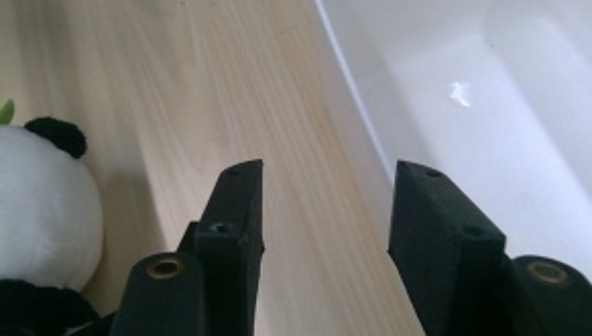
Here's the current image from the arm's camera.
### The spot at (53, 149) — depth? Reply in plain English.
From the viewpoint of this photo, the spot at (53, 149) is 23.8 cm away.

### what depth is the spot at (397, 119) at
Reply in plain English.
The distance from the camera to the spot at (397, 119) is 29.0 cm.

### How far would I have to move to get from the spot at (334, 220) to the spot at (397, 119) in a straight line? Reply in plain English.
As the crow flies, the spot at (334, 220) to the spot at (397, 119) is 7.9 cm.

